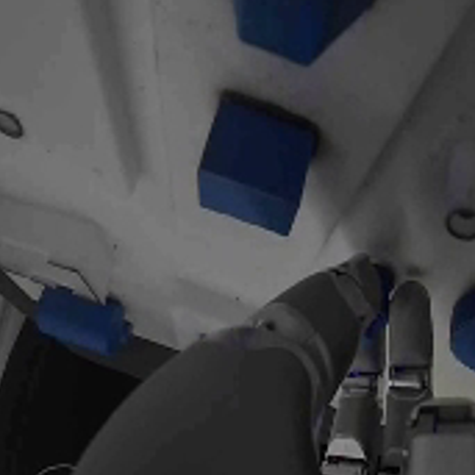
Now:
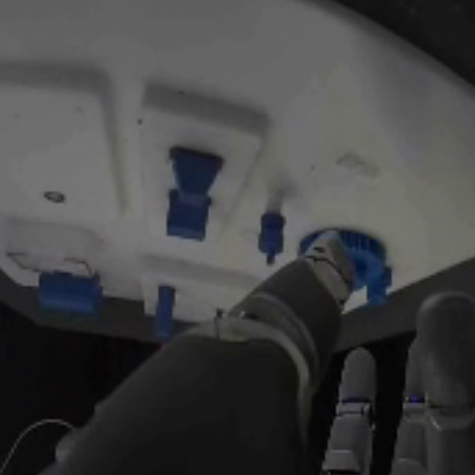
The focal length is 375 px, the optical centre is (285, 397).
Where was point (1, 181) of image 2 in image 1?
out of view
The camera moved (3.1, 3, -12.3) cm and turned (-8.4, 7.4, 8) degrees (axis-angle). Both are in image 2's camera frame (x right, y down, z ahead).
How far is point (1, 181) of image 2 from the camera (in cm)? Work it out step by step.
In image 1: out of view, so can't triangulate
Depth by eye ≈ 16.5 cm
